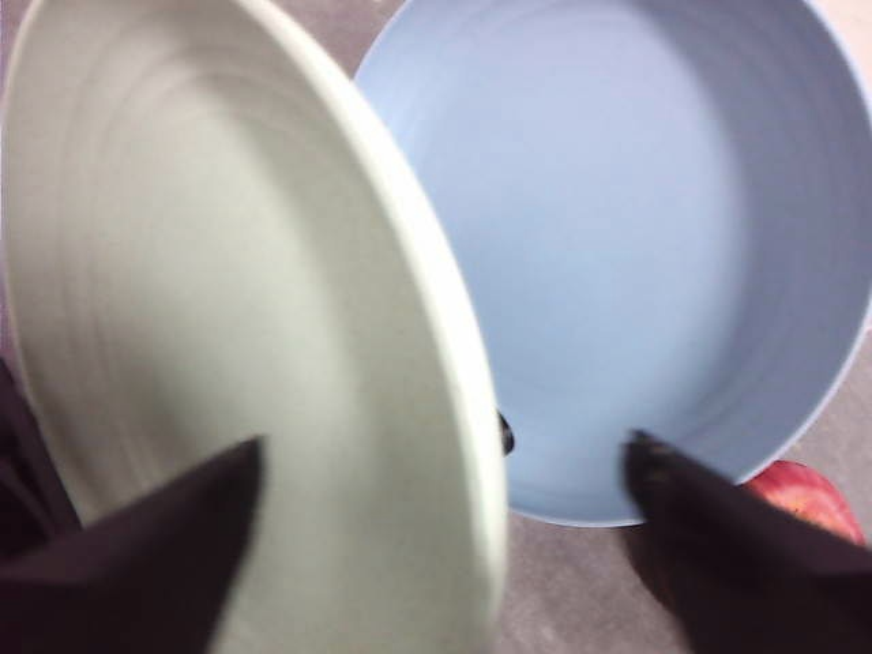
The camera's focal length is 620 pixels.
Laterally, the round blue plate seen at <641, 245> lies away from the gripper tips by 0.067 meters right.
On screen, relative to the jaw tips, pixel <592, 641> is lower.
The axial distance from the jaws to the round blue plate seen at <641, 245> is 0.095 meters.
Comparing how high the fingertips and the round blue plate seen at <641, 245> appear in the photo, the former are lower.
